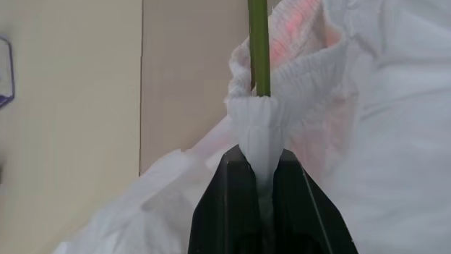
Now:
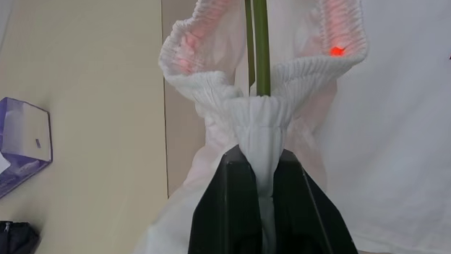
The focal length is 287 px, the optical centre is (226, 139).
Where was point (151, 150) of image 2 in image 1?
[123, 90]
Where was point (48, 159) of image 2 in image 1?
[9, 95]
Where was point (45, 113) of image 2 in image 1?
[6, 44]
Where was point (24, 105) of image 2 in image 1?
out of view
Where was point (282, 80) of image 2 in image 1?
moved
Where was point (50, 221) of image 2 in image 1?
[11, 161]
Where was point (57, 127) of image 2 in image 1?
[20, 60]
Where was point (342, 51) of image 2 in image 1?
moved
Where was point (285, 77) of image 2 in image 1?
moved
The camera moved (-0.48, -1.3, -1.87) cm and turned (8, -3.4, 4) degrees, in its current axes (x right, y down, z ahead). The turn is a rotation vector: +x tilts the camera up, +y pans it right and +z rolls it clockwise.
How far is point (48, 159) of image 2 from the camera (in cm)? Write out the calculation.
In image 1: (9, 95)
Lens distortion: too large to triangulate
Depth by eye ≈ 35.8 cm
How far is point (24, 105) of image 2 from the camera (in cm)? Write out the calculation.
In image 1: out of view, so can't triangulate
Depth by eye ≈ 37.1 cm
